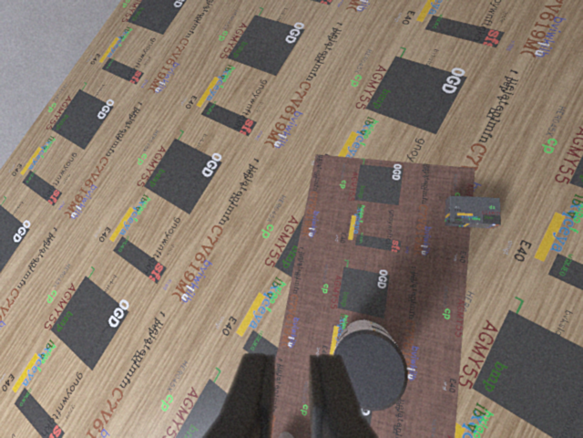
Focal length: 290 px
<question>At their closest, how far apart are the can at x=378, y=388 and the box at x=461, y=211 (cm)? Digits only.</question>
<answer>16.5</answer>
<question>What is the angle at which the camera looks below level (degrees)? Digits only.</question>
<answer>71</answer>
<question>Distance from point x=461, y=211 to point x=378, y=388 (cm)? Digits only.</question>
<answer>24.6</answer>
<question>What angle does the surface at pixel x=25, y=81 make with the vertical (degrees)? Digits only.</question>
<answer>0</answer>
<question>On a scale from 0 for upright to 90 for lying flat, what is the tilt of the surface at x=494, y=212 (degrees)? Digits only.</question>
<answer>90</answer>
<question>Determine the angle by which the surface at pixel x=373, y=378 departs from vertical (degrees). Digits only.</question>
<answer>90</answer>
